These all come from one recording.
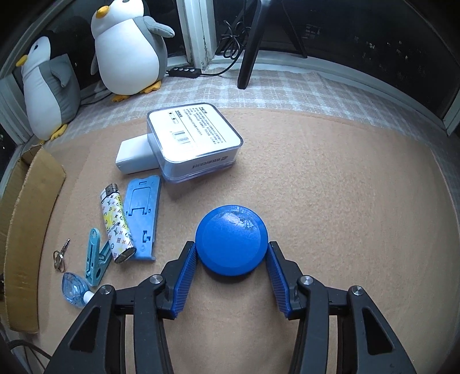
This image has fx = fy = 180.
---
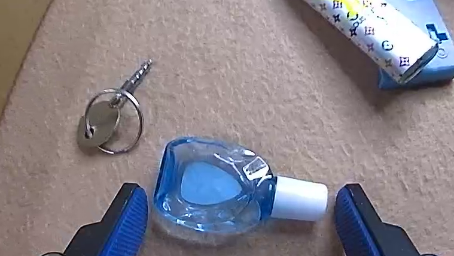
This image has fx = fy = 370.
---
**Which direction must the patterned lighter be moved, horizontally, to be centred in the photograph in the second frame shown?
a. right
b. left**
b. left

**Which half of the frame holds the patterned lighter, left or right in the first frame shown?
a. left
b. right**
a. left

